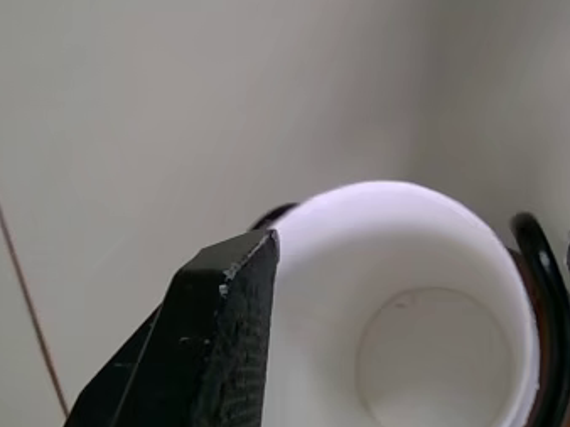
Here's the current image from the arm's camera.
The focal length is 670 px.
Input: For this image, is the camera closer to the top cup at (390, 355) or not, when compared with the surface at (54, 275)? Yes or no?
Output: yes
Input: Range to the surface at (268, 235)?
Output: 9.8 centimeters
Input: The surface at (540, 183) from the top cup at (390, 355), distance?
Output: 8.5 centimeters
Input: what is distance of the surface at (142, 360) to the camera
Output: 6.9 centimeters
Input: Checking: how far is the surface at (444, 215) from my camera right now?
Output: 17.1 centimeters
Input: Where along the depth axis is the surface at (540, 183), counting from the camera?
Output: 24.1 centimeters
